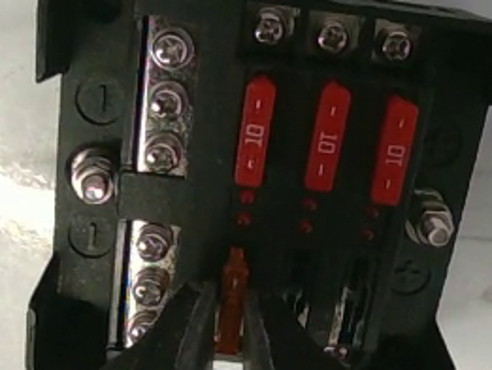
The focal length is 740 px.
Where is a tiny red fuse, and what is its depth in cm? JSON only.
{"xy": [334, 100], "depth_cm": 13.7}
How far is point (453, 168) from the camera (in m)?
0.152
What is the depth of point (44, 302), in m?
0.155
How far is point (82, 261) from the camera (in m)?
0.157
